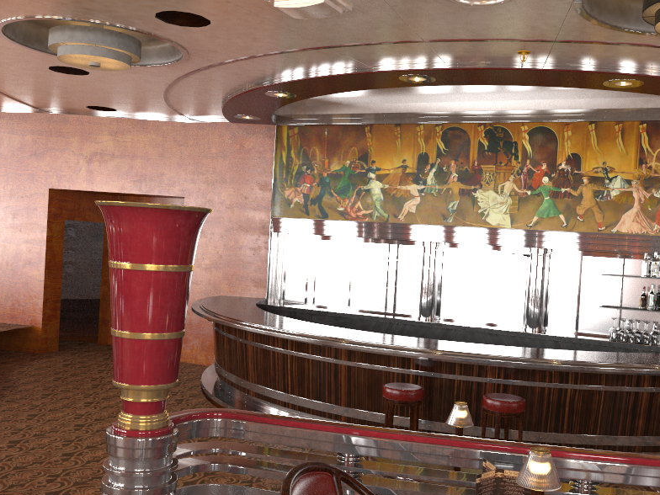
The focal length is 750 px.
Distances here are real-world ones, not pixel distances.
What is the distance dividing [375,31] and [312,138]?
472 centimetres

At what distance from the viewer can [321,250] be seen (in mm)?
10710

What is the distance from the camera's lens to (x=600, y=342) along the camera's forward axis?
27.7 feet

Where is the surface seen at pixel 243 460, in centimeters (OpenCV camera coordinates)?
(-33, 81, 286)

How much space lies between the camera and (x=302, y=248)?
427 inches

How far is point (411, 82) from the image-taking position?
7.37 meters

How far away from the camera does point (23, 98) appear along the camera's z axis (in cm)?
1044

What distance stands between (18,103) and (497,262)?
703 centimetres

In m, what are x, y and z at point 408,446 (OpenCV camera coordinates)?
(0.28, 0.70, 2.60)

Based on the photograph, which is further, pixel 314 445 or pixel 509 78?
pixel 509 78

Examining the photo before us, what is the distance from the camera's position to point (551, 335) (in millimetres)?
8708

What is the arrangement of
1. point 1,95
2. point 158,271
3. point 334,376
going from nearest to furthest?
point 158,271
point 334,376
point 1,95

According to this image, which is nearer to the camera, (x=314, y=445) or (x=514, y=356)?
(x=314, y=445)

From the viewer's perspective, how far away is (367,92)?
9313 millimetres

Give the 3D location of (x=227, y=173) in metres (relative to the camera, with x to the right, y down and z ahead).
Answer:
(-1.47, -1.06, 10.89)

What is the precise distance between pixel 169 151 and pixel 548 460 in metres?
9.83

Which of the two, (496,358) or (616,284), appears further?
(616,284)

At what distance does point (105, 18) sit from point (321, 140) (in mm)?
4719

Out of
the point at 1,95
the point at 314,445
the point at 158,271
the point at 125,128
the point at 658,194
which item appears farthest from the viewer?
the point at 125,128

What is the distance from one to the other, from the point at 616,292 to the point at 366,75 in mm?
4129

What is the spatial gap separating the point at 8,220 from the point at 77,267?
30.1 feet

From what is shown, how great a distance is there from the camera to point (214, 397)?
27.8 ft

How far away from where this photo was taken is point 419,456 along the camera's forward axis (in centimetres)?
259
